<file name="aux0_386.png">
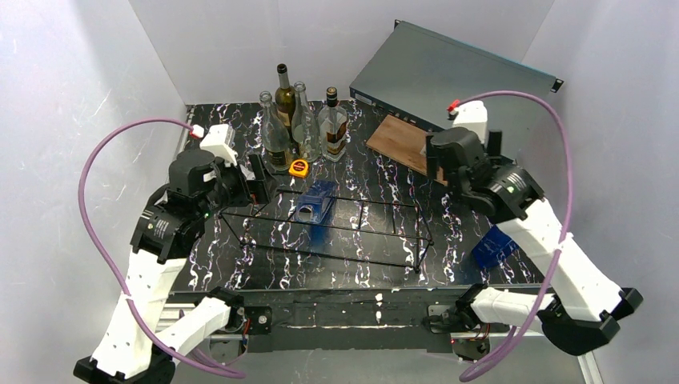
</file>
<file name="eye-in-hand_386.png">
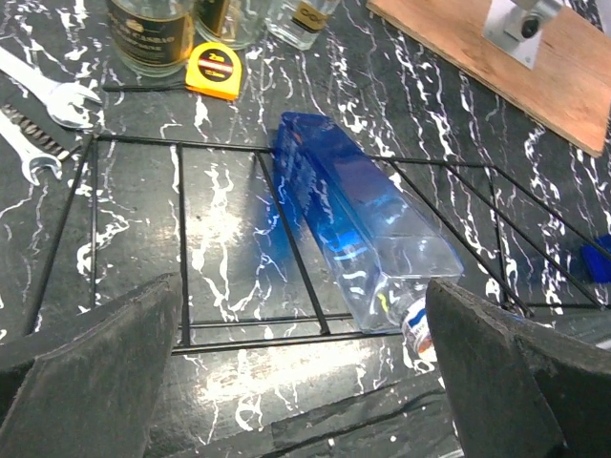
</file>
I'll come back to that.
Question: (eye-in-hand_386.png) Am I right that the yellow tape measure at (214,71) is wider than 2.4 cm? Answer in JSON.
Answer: {"answer": true}

